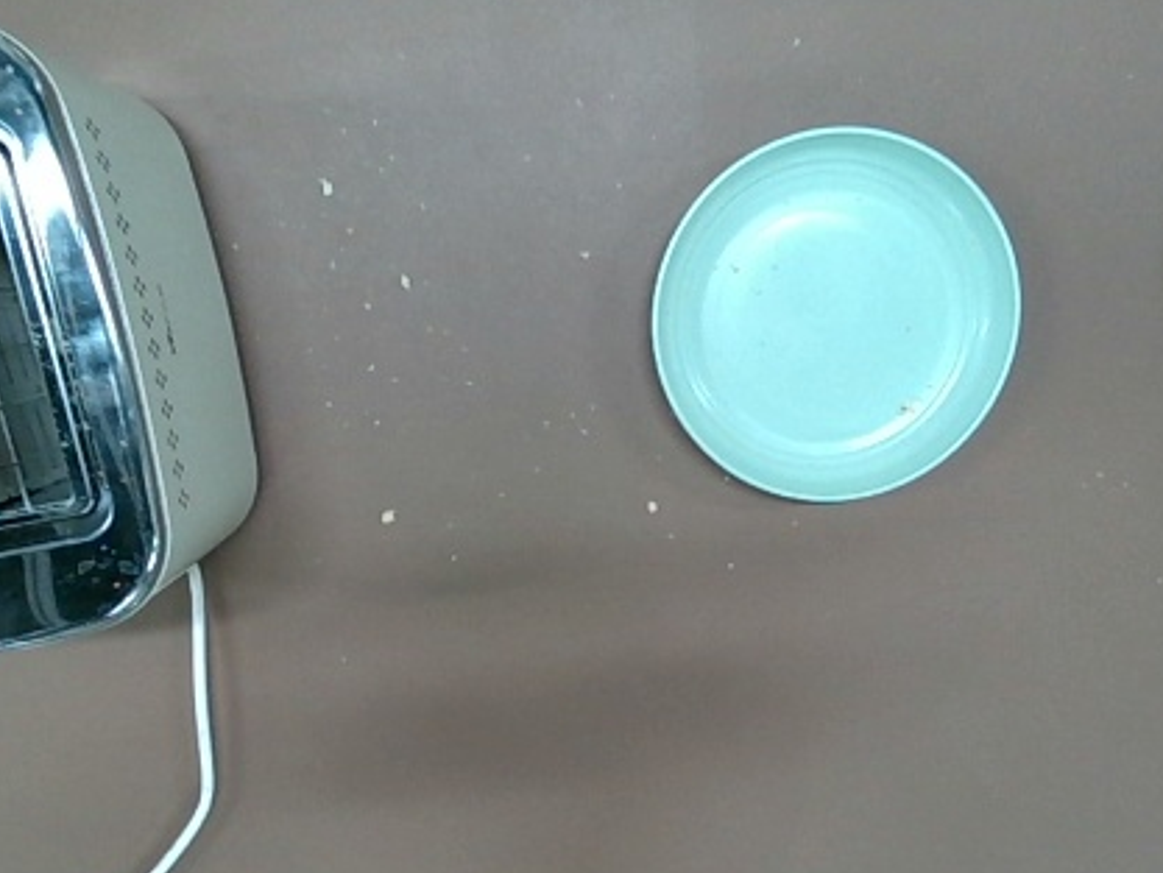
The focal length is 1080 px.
Looking at the toaster and the blue plate @ column 838, row 288, what sits nearer the lens is the toaster.
The breadth of the blue plate @ column 838, row 288 is about 19.8 centimeters.
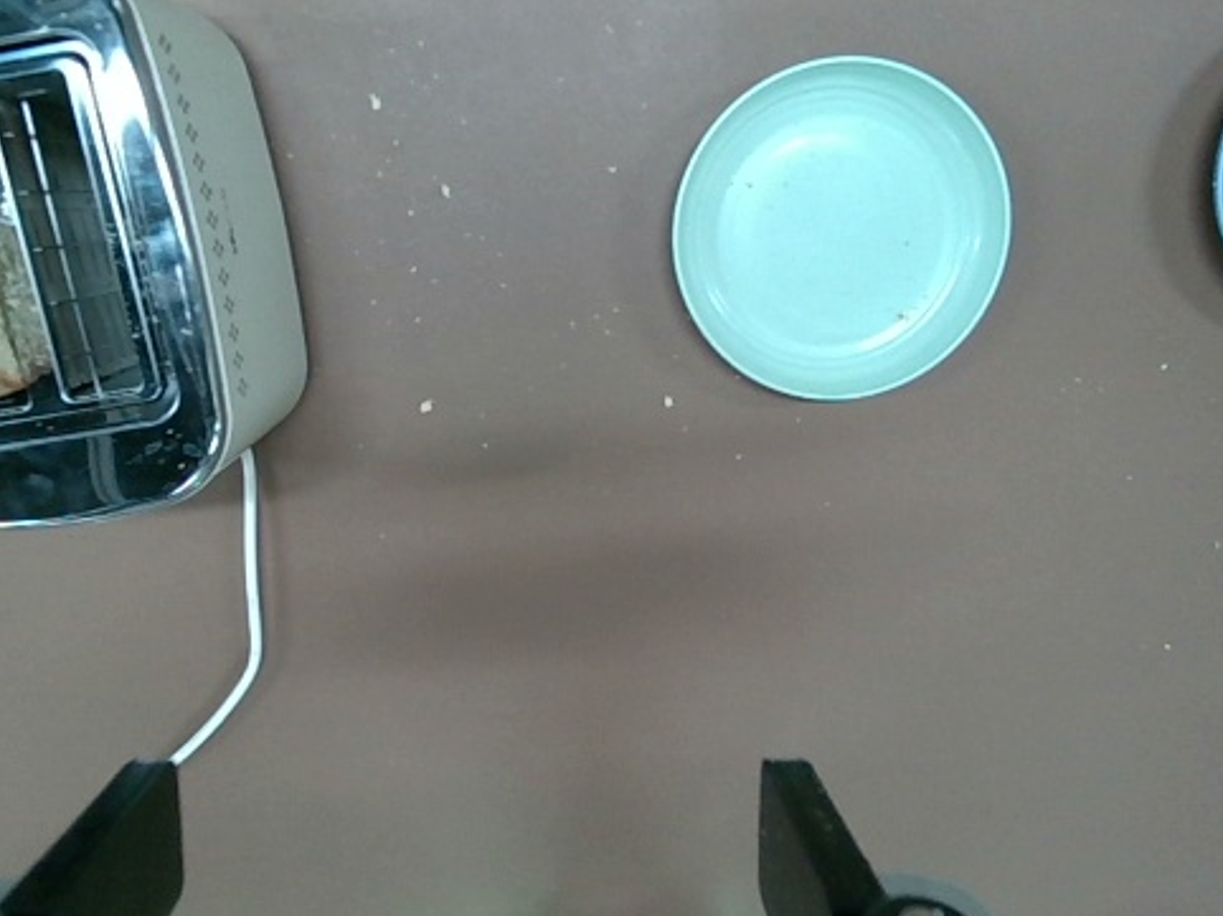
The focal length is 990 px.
Looking at the toaster and the blue plate @ column 846, row 209, what sits nearer the lens is the toaster.
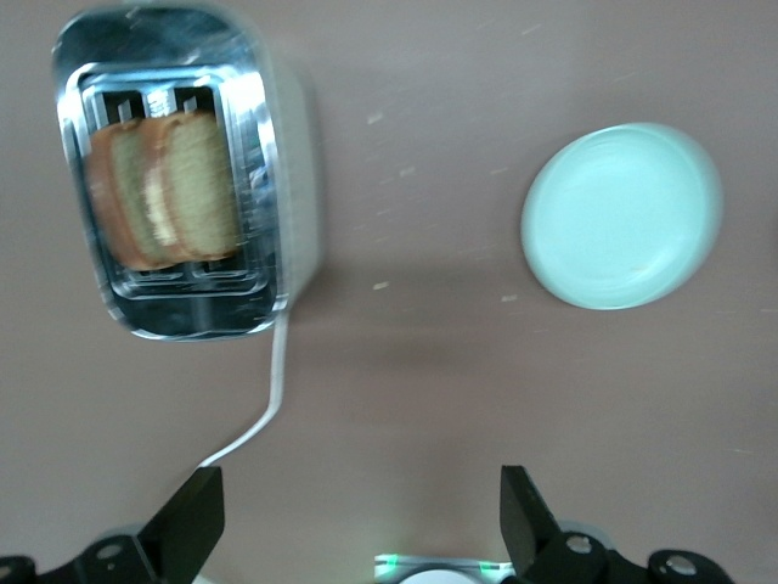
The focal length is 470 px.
Looking at the slice @ column 114, row 169 and the blue plate, what sits nearer the lens is the slice.
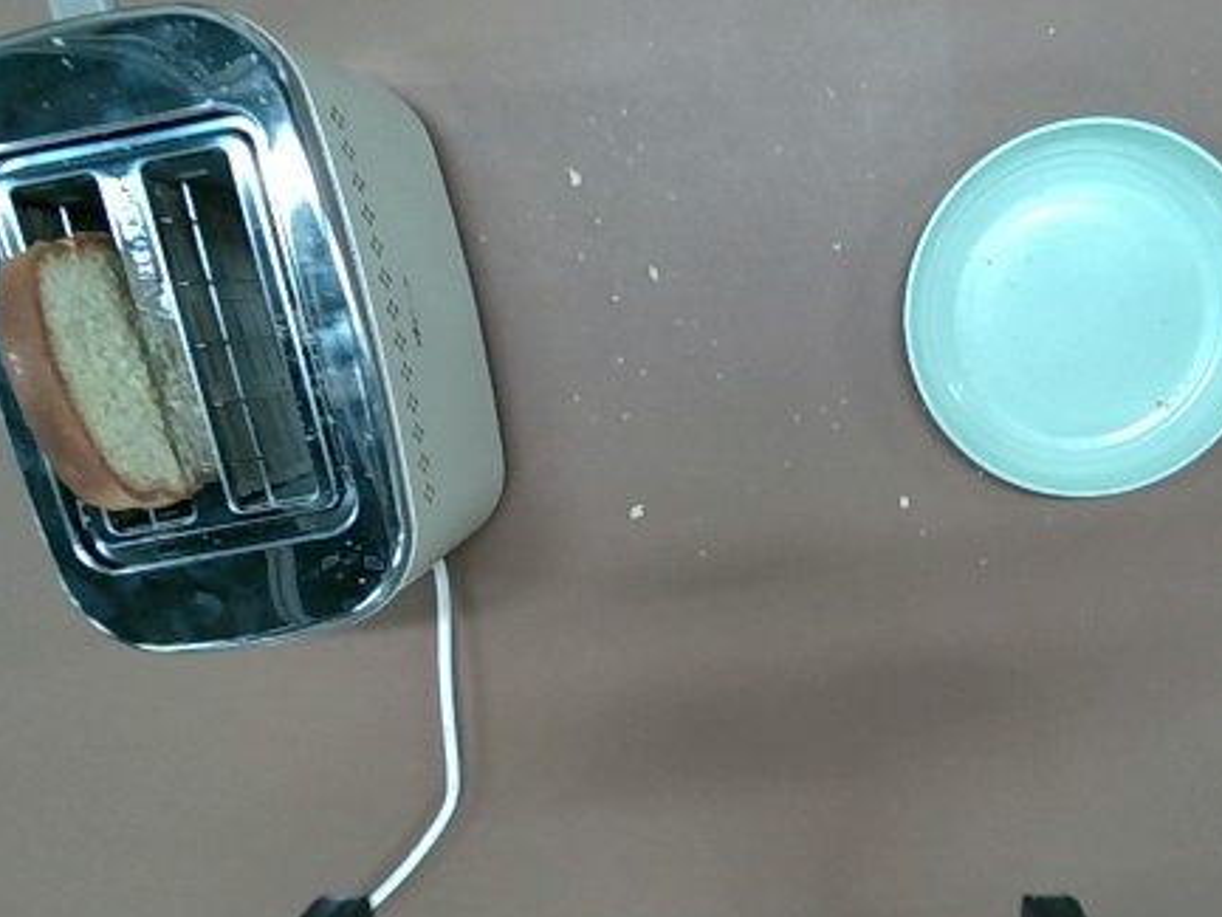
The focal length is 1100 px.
Looking at the blue plate @ column 1090, row 289 and the slice @ column 100, row 373, what sits nearer the lens is the slice.
